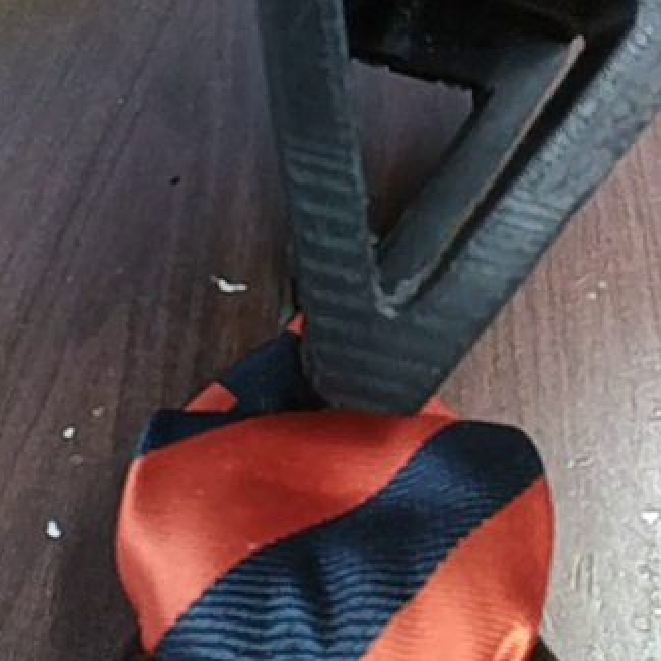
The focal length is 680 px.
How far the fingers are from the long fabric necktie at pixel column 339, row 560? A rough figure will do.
I'd put it at 3 cm.
